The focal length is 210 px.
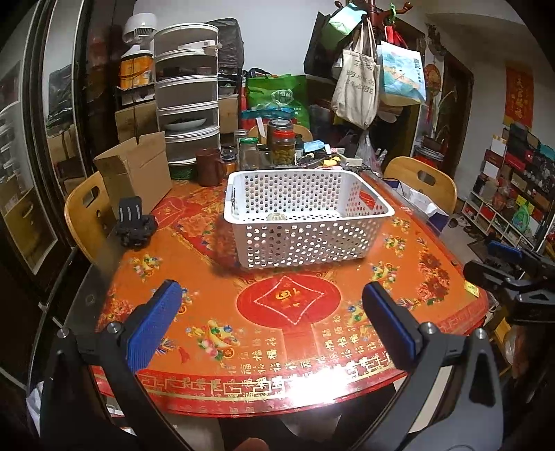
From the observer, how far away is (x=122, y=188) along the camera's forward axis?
0.446 m

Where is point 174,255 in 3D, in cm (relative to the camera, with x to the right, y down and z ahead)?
(-20.9, 7.6, 41.9)

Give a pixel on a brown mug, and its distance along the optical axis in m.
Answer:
[210,166], 0.654 m

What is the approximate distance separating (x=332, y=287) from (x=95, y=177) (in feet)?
2.610

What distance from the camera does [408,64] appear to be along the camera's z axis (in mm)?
676

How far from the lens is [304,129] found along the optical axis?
46.54 inches

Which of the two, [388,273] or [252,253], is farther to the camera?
[388,273]

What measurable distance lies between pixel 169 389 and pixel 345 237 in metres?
0.372

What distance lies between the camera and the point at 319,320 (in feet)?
1.024

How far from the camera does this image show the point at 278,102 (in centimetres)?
111.9

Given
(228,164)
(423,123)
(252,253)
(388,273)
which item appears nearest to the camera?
(252,253)

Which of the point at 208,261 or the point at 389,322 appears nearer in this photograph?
the point at 389,322

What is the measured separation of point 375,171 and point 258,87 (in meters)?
0.846

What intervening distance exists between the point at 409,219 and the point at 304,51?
1.432 m

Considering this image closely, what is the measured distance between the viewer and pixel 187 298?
13.15 inches

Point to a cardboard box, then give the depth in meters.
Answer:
[135, 173], 0.453 meters

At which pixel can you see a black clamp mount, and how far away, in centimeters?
[133,226], 41.5 centimeters

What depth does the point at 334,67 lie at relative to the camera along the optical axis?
0.854m

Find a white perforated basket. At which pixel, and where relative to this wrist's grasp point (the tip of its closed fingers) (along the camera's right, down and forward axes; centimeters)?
(308, 239), offset (5.9, -0.4, 21.6)

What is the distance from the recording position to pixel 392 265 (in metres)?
0.410

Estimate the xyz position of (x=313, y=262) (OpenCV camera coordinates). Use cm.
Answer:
(7.9, 8.2, 40.0)
